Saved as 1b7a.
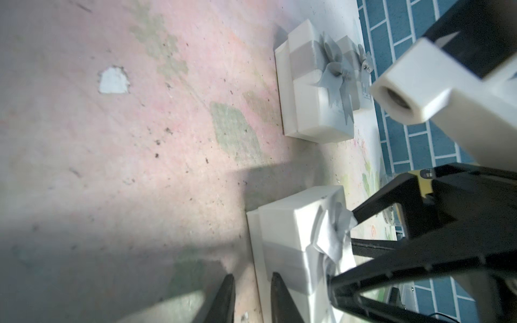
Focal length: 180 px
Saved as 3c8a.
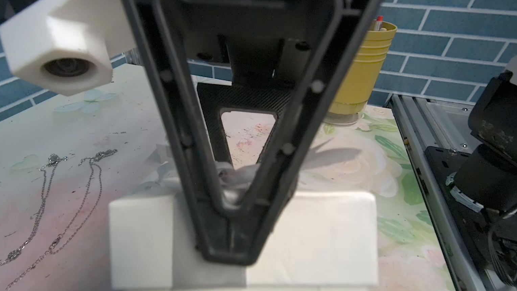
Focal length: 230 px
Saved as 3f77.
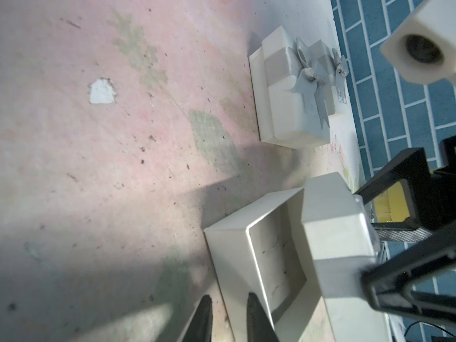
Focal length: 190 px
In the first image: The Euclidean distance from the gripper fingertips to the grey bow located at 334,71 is 0.144 metres.
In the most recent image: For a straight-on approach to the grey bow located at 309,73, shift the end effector 0.062 metres to the right and 0.093 metres up.
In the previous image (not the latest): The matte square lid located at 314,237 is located 0.047 metres from the end effector's fingertips.
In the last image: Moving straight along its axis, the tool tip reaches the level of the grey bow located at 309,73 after 0.109 metres.
